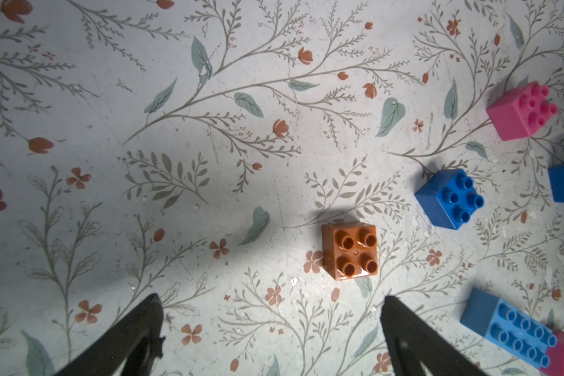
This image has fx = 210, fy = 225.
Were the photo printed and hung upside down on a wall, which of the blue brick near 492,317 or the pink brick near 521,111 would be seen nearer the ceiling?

the blue brick

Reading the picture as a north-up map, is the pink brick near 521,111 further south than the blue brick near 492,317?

no

